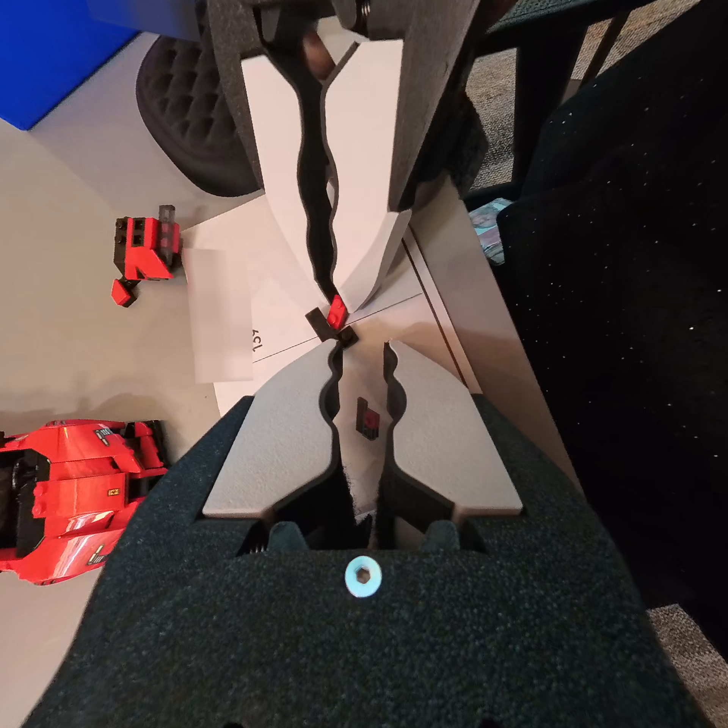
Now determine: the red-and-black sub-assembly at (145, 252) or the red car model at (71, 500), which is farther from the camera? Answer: red-and-black sub-assembly
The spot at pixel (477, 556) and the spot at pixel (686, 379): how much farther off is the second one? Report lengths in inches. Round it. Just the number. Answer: 3
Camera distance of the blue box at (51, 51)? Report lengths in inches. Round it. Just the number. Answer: 8
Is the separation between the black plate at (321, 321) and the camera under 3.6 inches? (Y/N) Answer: N
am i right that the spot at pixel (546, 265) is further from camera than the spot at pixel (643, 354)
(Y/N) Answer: Y
